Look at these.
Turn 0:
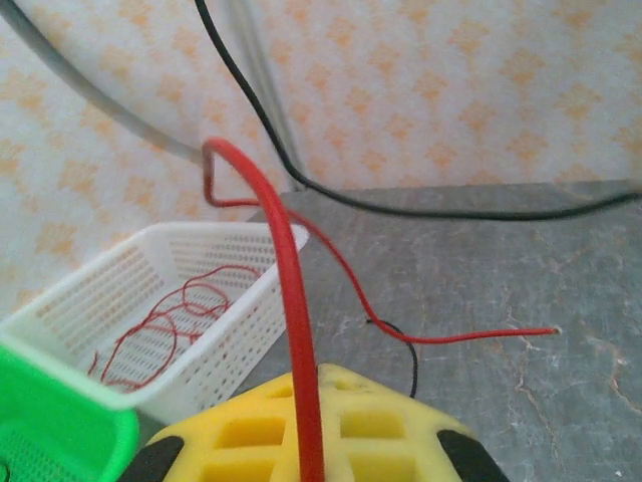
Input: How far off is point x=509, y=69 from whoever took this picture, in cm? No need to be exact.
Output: about 59 centimeters
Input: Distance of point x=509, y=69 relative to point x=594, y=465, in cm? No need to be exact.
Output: about 54 centimeters
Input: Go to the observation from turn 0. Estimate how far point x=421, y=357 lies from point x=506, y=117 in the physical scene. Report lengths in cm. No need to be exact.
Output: about 45 centimeters
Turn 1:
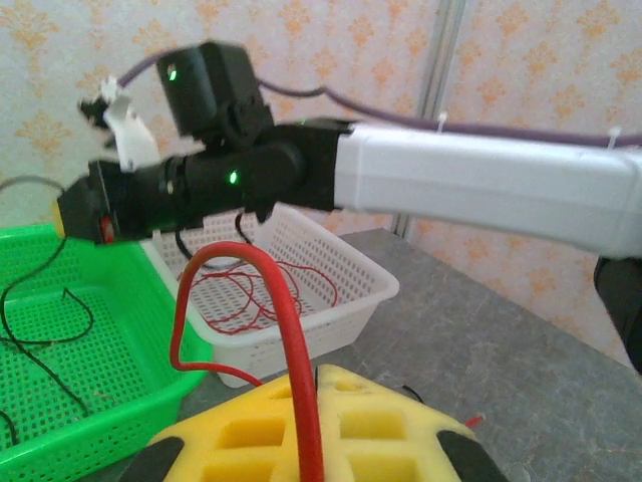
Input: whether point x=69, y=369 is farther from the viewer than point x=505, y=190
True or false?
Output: true
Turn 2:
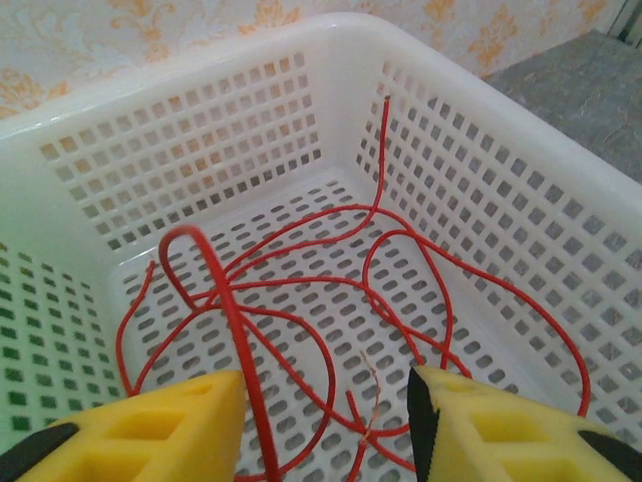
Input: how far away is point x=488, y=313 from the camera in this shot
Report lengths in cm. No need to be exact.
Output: about 23 centimeters
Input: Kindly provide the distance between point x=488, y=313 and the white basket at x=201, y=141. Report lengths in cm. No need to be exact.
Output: about 20 centimeters
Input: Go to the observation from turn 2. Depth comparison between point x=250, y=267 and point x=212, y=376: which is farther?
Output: point x=250, y=267
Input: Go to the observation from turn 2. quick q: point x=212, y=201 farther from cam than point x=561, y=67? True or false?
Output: false
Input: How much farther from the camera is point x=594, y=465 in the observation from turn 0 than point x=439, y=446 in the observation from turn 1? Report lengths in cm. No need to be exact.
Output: 20 centimeters
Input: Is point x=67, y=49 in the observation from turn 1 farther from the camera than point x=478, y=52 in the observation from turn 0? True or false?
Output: false
